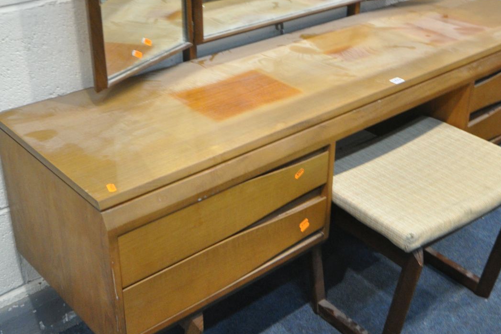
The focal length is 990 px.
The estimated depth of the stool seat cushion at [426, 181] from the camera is 2.27 m.
